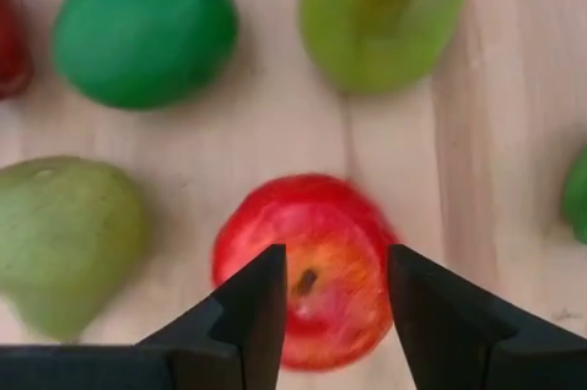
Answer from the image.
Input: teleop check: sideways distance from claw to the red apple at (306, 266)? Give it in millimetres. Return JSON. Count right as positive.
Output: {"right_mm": -8}
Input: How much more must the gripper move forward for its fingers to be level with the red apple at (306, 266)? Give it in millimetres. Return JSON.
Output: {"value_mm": 27}
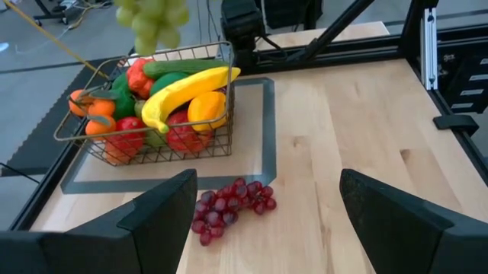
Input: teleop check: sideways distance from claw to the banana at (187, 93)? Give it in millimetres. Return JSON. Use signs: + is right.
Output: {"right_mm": -105}
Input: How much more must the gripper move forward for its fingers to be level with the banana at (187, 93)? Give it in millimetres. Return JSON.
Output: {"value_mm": 298}
